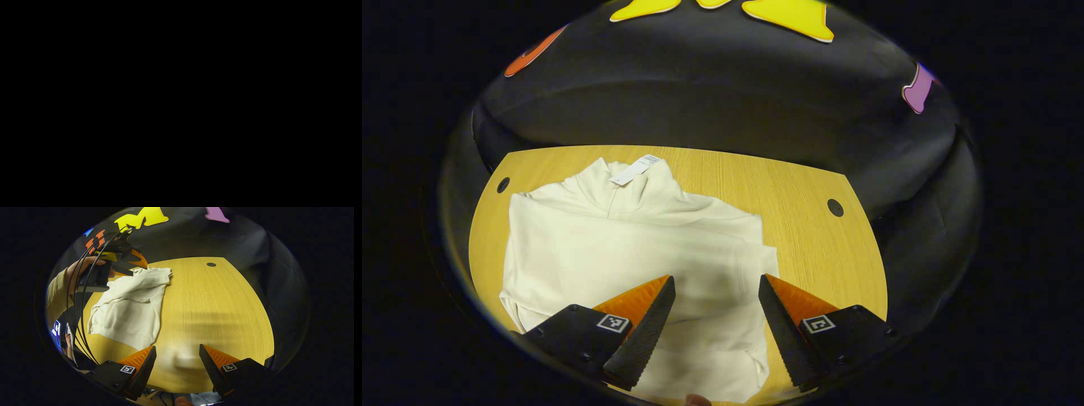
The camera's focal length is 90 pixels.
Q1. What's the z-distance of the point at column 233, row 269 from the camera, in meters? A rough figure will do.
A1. Maybe 0.37 meters.

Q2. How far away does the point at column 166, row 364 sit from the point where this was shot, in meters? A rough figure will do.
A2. About 0.19 meters.

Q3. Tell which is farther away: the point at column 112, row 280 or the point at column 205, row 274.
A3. The point at column 112, row 280 is deeper.

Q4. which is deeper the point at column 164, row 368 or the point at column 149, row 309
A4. The point at column 149, row 309, by depth.

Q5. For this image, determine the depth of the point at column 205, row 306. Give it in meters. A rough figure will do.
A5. About 0.27 meters from the camera.

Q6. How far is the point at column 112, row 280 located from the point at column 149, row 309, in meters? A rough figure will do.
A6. Approximately 0.61 meters.

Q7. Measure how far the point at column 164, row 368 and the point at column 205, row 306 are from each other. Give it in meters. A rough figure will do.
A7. approx 0.24 meters

